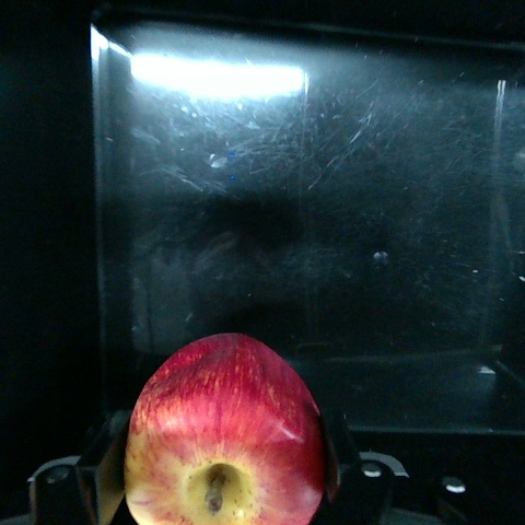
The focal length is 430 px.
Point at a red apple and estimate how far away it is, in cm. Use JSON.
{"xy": [224, 421], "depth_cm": 12.9}
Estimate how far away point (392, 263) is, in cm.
23.0
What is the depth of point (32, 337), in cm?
16.0
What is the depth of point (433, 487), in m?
0.103
